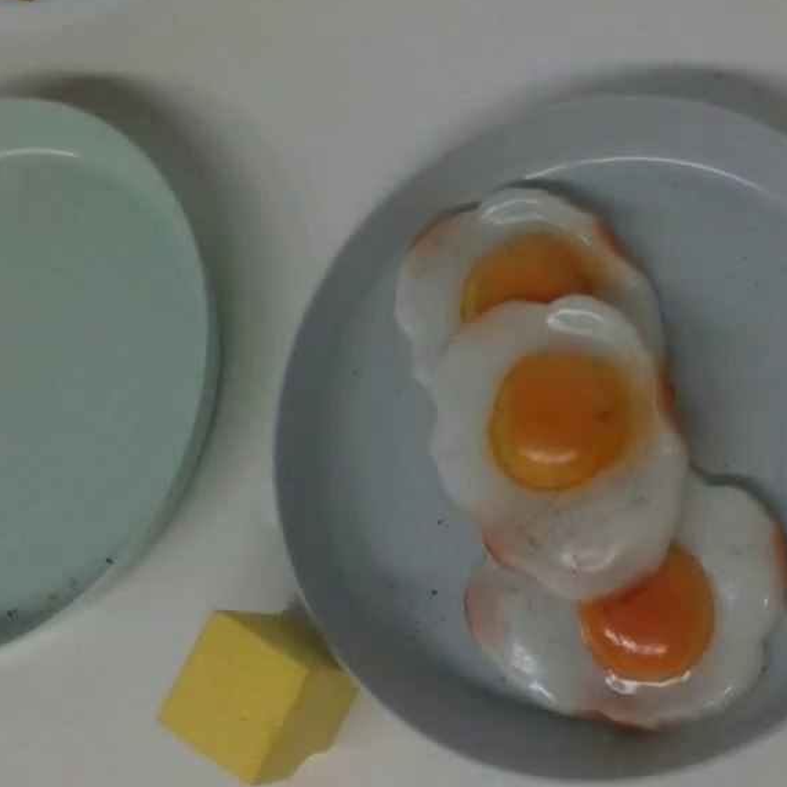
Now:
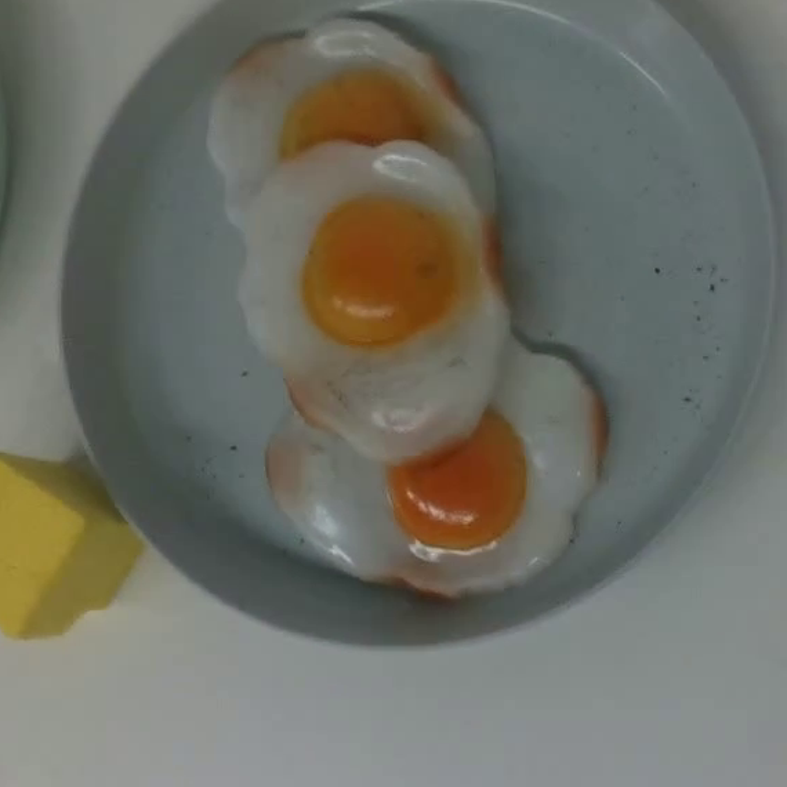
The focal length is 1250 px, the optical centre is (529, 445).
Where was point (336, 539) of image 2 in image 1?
[535, 675]
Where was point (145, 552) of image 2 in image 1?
[360, 697]
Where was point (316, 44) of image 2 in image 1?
[488, 214]
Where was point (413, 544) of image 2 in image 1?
[609, 678]
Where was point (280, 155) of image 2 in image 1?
[461, 318]
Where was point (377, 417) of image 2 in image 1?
[567, 558]
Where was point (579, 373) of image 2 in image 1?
[758, 503]
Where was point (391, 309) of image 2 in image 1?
[573, 454]
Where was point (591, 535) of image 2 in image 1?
[783, 661]
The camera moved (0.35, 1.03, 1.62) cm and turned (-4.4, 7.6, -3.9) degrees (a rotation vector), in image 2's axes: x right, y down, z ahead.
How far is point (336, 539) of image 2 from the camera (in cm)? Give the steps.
Match in image 1: (535, 675)
Lens distortion: small
Without the rotation = (535, 675) rotated by (4.4, -7.6, 3.9) degrees = (357, 573)
Disparity in y = 573 - 539 = 34 px
Pixels from centre = 573 - 445 = 128 px
Depth = (focal length * move down - pixels from centre * move ahead) / disparity = (1250 * 1.03 - 128 * 1.62) / 34 = (1287.5 - 207.36) / 34 = 1080.14 / 34 = 31.8 cm
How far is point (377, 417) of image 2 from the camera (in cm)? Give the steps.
Match in image 1: (567, 558)
Lens distortion: small
Without the rotation = (567, 558) rotated by (4.4, -7.6, 3.9) degrees = (396, 459)
Disparity in y = 459 - 417 = 42 px
Pixels from centre = 459 - 445 = 14 px
Depth = (focal length * move down - pixels from centre * move ahead) / disparity = (1250 * 1.03 - 14 * 1.62) / 42 = (1287.5 - 22.68) / 42 = 1264.82 / 42 = 30.1 cm
